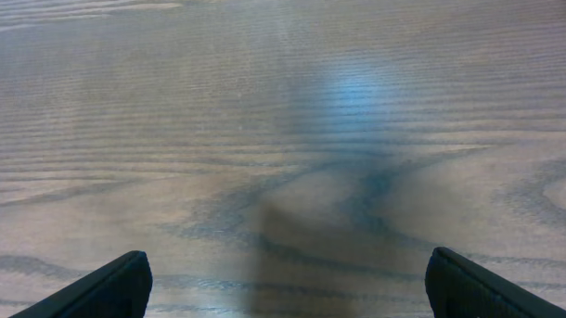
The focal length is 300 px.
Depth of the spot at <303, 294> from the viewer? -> Its depth is about 18.1 cm.
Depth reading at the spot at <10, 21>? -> The camera is 31.1 cm from the spot at <10, 21>.
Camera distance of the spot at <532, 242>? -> It's roughly 17.9 cm from the lens.
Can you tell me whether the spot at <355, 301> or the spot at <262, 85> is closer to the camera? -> The spot at <355, 301> is in front.
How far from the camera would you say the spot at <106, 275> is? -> Somewhere near 7.9 cm.
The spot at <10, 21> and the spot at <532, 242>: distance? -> My estimate is 49.2 cm.
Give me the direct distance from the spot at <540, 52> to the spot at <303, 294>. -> About 25.2 cm, straight-line.
